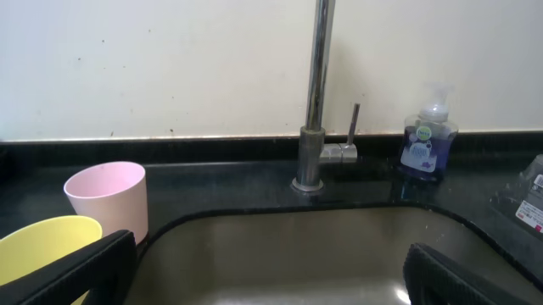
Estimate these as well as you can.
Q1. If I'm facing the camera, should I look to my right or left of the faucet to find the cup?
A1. right

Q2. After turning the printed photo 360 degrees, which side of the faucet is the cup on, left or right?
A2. left

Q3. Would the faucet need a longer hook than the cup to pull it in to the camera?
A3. yes

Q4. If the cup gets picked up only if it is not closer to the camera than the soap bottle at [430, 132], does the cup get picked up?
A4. no

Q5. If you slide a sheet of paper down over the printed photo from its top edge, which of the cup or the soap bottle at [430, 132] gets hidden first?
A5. the soap bottle

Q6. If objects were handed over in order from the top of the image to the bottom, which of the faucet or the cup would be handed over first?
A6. the faucet

